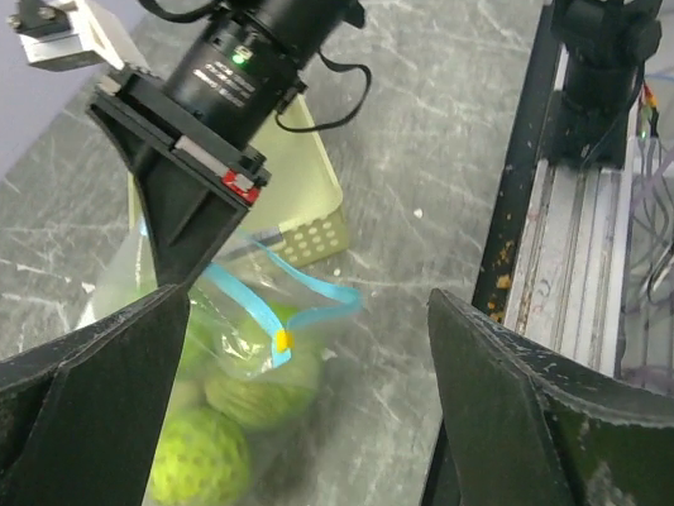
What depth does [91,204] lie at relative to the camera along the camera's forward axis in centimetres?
64.9

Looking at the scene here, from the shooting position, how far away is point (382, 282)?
1.599 feet

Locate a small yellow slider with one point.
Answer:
(283, 340)

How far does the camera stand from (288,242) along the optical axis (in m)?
0.471

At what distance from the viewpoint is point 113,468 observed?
4.09 inches

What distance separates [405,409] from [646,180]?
0.333 meters

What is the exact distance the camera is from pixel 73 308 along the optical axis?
0.557 m

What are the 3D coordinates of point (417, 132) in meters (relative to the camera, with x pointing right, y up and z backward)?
(0.097, 0.145, -0.590)

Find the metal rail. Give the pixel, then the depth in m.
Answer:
(555, 262), 0.459 m

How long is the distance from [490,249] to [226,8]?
348 millimetres

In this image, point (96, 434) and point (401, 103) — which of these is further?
point (401, 103)

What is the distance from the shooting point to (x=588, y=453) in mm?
68

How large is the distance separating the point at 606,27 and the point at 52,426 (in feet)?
1.638

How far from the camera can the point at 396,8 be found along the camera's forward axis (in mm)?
746

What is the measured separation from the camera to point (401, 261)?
49.7 centimetres

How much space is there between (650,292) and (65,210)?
0.683 meters

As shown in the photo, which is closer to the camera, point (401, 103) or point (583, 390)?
point (583, 390)

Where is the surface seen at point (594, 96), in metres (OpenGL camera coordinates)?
(0.262, 0.159, -0.500)

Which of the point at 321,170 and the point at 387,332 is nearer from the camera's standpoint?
the point at 387,332
